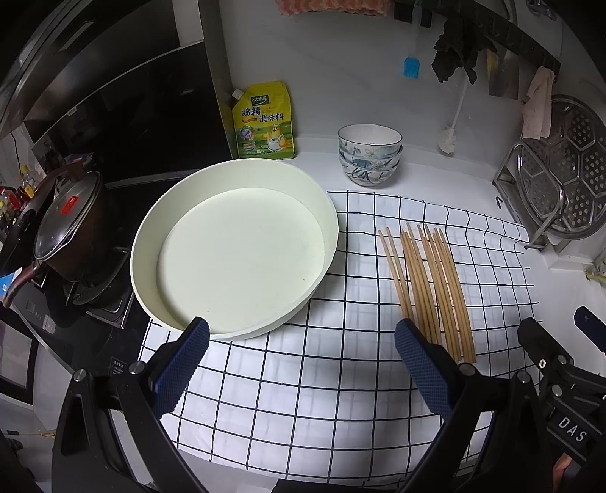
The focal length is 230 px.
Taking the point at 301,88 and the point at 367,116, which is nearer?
the point at 301,88

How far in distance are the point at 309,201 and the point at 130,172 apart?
0.51 meters

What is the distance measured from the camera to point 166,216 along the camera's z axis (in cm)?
33.6

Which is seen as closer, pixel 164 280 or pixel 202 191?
pixel 164 280

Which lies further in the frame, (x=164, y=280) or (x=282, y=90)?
(x=282, y=90)

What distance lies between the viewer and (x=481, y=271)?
1.036 ft

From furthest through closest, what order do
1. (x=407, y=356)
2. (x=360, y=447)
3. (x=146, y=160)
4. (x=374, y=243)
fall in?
(x=146, y=160) → (x=374, y=243) → (x=360, y=447) → (x=407, y=356)

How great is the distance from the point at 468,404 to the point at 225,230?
1.163 ft

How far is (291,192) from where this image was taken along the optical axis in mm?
372

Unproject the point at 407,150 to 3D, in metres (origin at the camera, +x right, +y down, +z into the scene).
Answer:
(0.241, -0.238, 0.456)

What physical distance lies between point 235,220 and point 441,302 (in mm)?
339

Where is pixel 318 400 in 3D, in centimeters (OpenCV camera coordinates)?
(1.8, 17.1, 23.4)

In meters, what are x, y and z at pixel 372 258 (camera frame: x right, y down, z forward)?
(0.105, 0.006, 0.339)

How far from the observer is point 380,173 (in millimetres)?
372

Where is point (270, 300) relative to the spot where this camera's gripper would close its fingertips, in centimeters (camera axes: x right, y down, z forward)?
(-3.9, 2.3, 15.1)

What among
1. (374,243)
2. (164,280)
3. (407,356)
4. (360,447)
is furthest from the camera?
(374,243)

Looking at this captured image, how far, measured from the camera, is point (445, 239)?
1.168 feet

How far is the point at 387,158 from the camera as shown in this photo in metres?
0.35

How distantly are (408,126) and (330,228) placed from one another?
0.33 metres

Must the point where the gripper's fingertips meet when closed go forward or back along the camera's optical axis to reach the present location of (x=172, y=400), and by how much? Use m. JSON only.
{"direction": "back", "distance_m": 0.066}

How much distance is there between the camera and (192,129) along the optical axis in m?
0.38

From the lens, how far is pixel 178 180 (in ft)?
1.55

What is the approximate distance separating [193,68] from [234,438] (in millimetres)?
557

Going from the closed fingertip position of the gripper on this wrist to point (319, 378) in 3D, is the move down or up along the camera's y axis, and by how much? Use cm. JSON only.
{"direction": "down", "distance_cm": 11.3}

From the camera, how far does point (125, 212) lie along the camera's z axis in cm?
35.5

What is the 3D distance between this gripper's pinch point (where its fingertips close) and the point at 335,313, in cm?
17.5

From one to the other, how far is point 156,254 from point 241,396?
0.25 meters
